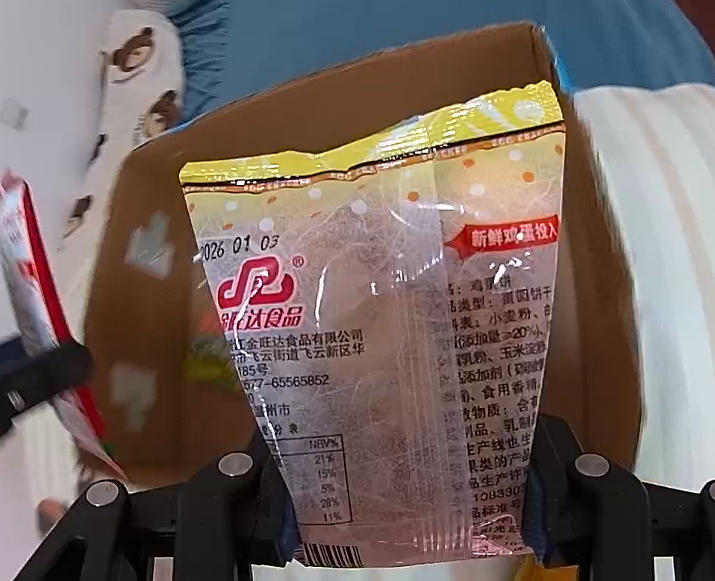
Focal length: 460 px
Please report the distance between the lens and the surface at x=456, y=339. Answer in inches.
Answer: About 2.9 inches from the camera.
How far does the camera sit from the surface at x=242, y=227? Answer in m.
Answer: Its depth is about 0.076 metres.
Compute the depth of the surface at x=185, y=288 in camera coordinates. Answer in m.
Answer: The depth is 0.400 metres.
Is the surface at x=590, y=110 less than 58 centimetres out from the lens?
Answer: yes
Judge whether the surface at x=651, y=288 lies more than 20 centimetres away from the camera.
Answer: yes
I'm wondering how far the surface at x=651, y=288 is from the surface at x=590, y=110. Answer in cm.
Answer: Just about 16.0 centimetres.
